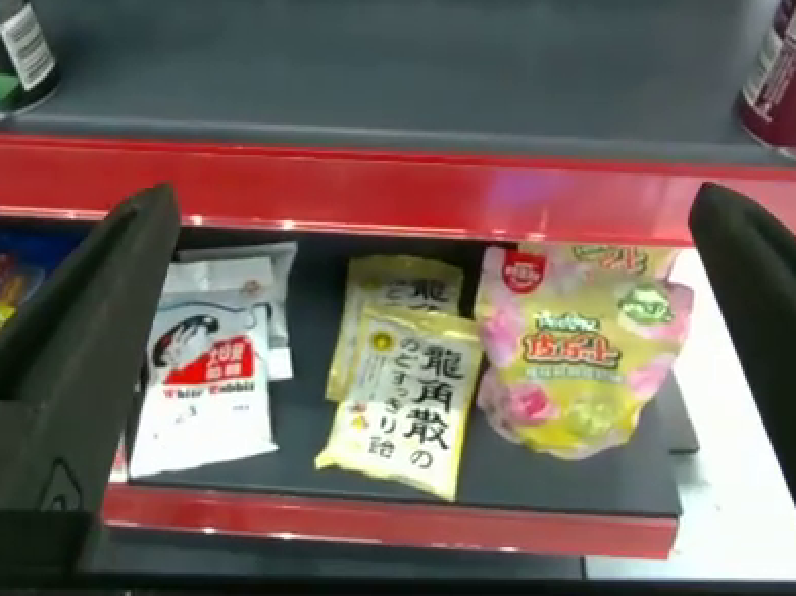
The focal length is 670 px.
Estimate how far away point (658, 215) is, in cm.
30.9
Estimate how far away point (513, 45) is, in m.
0.37
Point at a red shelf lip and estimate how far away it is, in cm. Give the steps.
Position in the image: (252, 186)
Edges: (343, 230), (347, 151)
Span in the image = sqrt((347 - 343)^2 + (230 - 151)^2) = 79 px
Real span ≈ 3.9 cm
Depth = focal length * real span / span in the image = 670 * 3.9 / 79 = 33.1 cm
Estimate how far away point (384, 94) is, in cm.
33.7
